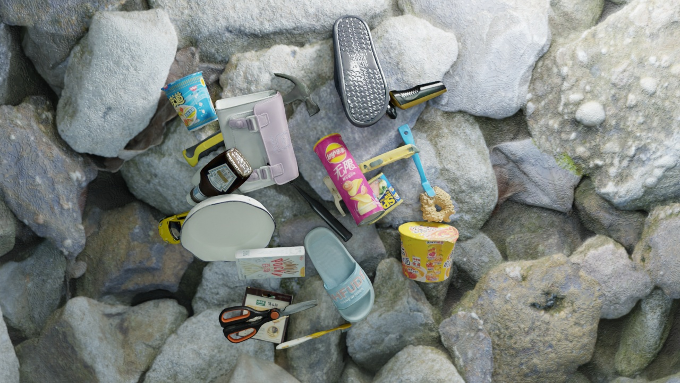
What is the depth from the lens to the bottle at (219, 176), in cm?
105.5
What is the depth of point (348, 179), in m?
1.050
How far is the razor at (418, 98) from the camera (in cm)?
113.5
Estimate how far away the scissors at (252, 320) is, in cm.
112.2
